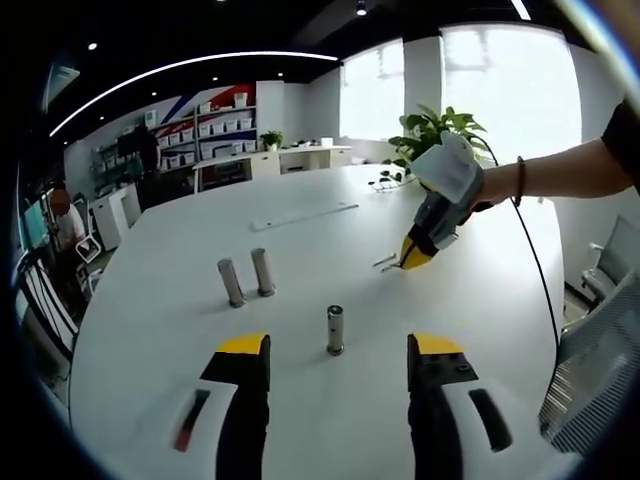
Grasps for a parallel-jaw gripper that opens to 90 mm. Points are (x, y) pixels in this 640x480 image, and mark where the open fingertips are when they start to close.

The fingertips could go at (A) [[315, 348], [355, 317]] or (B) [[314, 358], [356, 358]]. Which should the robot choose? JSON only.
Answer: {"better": "A", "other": "misses"}

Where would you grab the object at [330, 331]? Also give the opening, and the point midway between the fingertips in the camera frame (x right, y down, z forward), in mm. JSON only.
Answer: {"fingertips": [[316, 331], [354, 331]], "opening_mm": 35, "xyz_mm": [2, 82, 187]}

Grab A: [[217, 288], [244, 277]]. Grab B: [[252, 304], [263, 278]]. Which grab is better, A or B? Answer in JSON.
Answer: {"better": "A", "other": "misses"}

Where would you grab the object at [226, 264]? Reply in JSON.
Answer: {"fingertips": [[216, 288], [246, 277]]}

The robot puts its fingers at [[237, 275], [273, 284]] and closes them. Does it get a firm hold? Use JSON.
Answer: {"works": false, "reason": "slips"}

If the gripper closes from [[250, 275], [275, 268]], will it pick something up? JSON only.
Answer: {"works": true}

